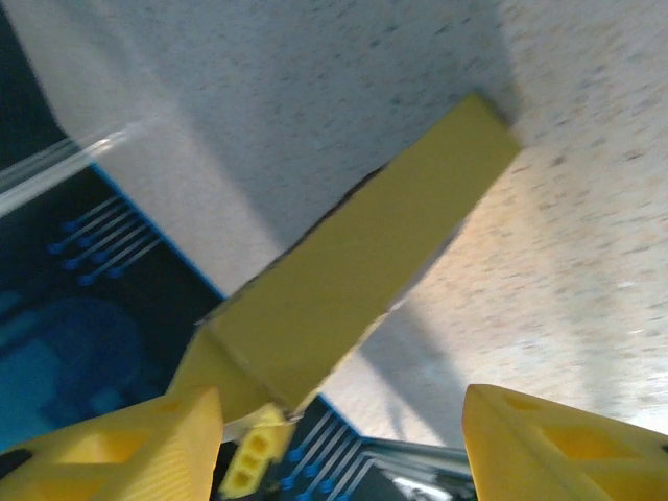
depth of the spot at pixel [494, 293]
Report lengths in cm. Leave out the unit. 22.9
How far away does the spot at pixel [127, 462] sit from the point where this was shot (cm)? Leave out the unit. 6.1
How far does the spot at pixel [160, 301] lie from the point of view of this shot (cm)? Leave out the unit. 69.0
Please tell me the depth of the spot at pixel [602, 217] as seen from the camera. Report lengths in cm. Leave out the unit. 15.9
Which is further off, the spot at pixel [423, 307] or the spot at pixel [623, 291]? spot at pixel [423, 307]
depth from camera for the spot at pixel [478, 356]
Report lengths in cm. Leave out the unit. 28.0
